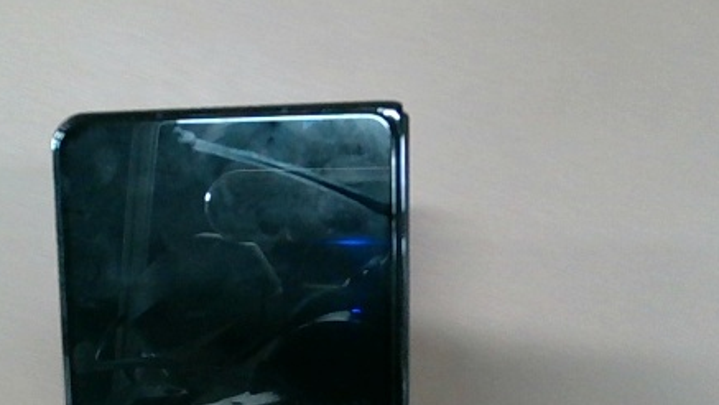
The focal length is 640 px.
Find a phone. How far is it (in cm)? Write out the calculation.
Pixel: (232, 239)
Opposite edges: (68, 378), (405, 378)
Span in pixels = 405 - 68 = 337 px
Real span ≈ 6.8 cm
Depth = focal length · real span / span in pixels = 640 · 6.8 / 337 = 12.9 cm
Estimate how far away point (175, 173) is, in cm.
12.3
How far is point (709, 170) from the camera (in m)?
0.198
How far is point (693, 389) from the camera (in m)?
0.201
